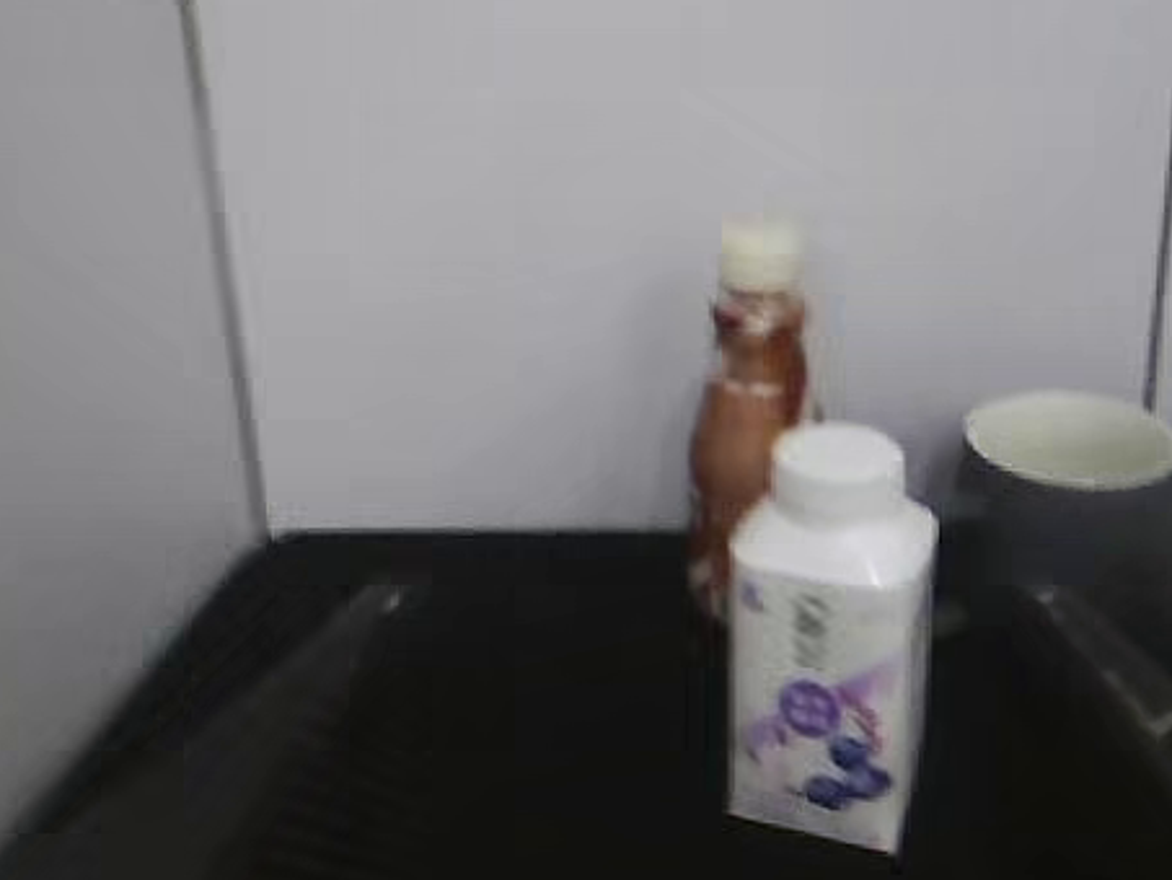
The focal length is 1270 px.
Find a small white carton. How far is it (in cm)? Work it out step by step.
Location: (829, 640)
Edge pixels: (812, 837), (841, 424)
Span in pixels = sqrt((841 - 812)**2 + (837 - 424)**2) = 414 px
Real span ~ 13.1 cm
Depth = focal length * real span / span in pixels = 1270 * 13.1 / 414 = 40.2 cm
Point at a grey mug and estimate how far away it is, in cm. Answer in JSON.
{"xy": [1069, 495], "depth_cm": 48.3}
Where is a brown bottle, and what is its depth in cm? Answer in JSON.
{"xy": [751, 412], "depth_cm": 51.0}
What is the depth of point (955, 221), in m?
0.576
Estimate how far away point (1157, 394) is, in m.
0.594
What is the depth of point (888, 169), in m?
0.566
